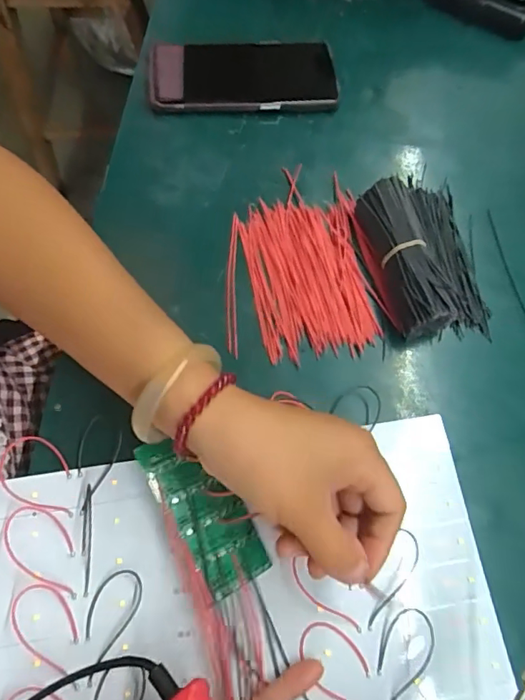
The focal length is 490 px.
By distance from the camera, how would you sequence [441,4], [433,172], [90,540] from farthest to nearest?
1. [441,4]
2. [433,172]
3. [90,540]

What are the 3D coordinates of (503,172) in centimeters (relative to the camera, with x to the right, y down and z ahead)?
(20.1, -14.8, 41.2)

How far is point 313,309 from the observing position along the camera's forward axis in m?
0.36

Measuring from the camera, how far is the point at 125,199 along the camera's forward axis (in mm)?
382

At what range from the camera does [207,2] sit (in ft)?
1.72

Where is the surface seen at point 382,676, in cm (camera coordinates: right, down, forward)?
(6.9, 18.8, 28.5)

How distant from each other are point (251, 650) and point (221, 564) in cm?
5.2

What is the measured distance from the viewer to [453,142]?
428 millimetres

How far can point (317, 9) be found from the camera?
472 mm

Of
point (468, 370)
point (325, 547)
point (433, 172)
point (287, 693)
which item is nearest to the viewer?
point (325, 547)

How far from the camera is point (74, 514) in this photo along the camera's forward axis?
0.998ft

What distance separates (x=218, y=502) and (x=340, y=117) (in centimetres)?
33.9

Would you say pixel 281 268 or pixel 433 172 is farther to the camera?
pixel 433 172

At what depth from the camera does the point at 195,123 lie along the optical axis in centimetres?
41.9

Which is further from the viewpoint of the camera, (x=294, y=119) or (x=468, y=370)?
(x=294, y=119)

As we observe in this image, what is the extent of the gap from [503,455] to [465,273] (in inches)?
5.49

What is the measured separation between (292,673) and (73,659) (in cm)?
12.4

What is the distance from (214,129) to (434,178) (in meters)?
0.19

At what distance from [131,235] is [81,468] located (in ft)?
0.57

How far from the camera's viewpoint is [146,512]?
1.016 feet

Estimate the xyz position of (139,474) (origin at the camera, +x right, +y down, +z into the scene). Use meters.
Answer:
(-0.079, 0.079, 0.315)

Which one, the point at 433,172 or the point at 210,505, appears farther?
the point at 433,172

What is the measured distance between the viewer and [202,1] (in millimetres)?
526
